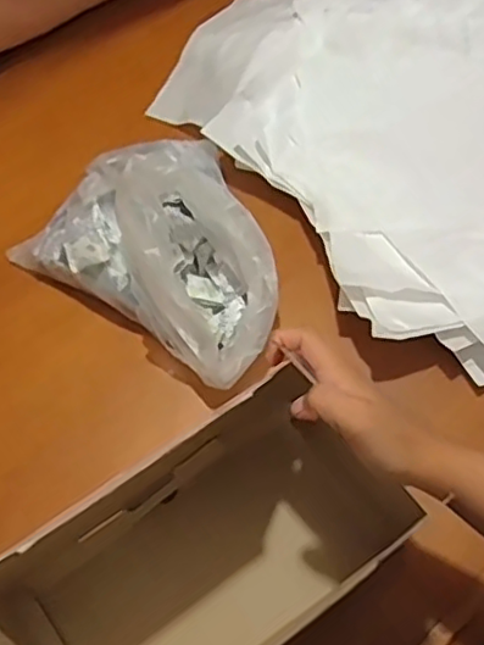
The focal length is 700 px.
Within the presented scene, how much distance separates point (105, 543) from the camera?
22.43 inches

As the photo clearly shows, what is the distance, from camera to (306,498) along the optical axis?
57.8cm

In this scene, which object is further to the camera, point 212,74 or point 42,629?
point 212,74

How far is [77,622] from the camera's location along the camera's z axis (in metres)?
0.54

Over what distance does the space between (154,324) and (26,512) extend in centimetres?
18.7

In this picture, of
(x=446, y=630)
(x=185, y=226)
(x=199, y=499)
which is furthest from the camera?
(x=185, y=226)

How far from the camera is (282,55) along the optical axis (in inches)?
30.09

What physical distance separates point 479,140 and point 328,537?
1.383ft

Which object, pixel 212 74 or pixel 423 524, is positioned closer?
pixel 423 524

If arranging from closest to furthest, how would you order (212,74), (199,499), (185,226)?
(199,499) < (185,226) < (212,74)

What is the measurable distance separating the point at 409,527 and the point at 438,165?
35.8cm

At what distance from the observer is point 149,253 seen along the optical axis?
0.58 m

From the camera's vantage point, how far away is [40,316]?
0.69 m

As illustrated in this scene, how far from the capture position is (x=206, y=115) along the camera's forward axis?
769 millimetres

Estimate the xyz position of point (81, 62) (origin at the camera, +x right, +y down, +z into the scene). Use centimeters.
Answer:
(-18.1, -29.3, 85.0)

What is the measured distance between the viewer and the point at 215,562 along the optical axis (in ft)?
1.88

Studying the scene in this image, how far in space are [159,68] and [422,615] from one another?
639mm

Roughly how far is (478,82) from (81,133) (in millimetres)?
423

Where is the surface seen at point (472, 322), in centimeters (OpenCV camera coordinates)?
(19.8, 0.2, 58.9)

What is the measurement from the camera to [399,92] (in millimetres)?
741

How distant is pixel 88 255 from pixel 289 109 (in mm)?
254

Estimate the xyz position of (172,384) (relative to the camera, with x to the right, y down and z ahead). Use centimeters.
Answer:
(-6.1, 5.8, 63.3)
